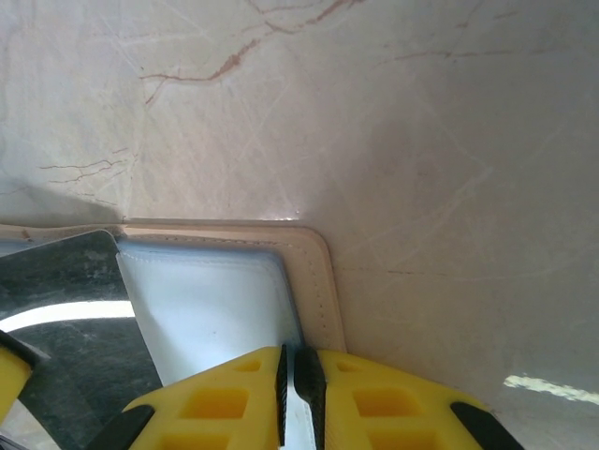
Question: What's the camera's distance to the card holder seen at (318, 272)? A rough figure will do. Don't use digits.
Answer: eight centimetres

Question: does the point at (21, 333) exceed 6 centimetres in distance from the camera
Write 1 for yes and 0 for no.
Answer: 1

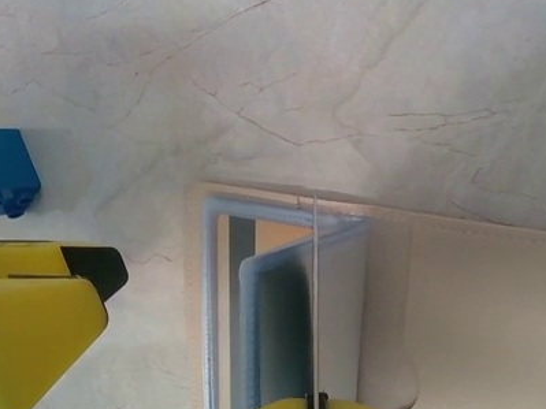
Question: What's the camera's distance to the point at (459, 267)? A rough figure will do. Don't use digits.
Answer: fifteen centimetres

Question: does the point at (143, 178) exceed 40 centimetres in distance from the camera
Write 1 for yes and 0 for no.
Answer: 0

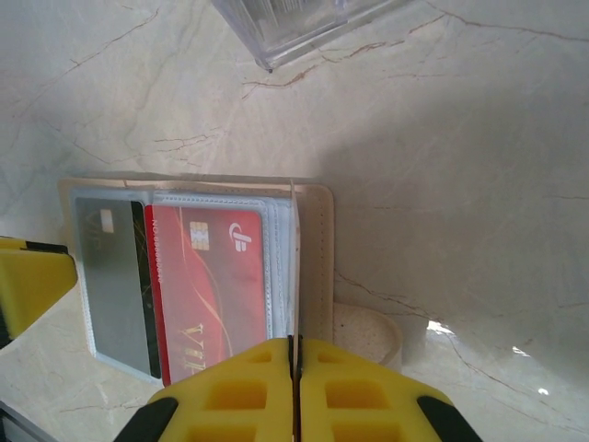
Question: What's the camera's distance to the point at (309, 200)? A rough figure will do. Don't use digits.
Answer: twelve centimetres

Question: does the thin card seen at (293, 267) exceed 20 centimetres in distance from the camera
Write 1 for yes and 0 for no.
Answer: 0

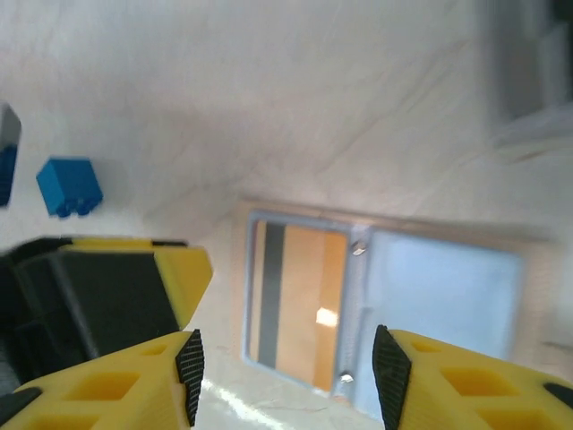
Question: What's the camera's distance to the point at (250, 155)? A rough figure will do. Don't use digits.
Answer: twenty-one centimetres

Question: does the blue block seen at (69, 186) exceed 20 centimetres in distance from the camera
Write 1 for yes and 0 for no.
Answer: 1

